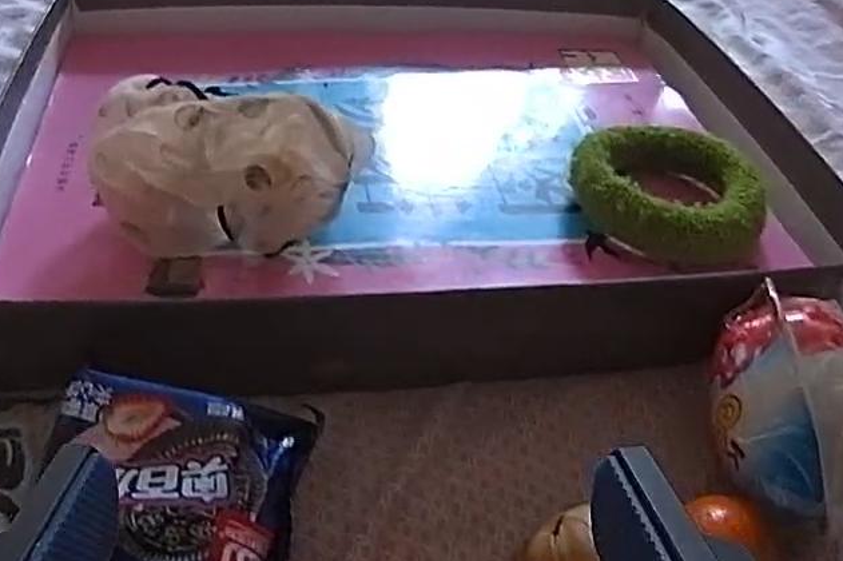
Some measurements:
Query: In a mirror-image copy of the picture, is the cream scrunchie at column 217, row 168 farther right than the wrapped red-and-white ball at column 791, row 409?
Result: yes
Query: If a hook dragged the blue cookie packet at column 190, row 516 horizontally until it reached the nearer side edge of the picture, would it move left or right?
Result: left
Query: Would the test x > width / 2 evaluate to true for the wrapped red-and-white ball at column 791, row 409?
Result: yes
Query: In a selfie-style mirrored version of this photo, is the cream scrunchie at column 217, row 168 on the left side?
Result: no
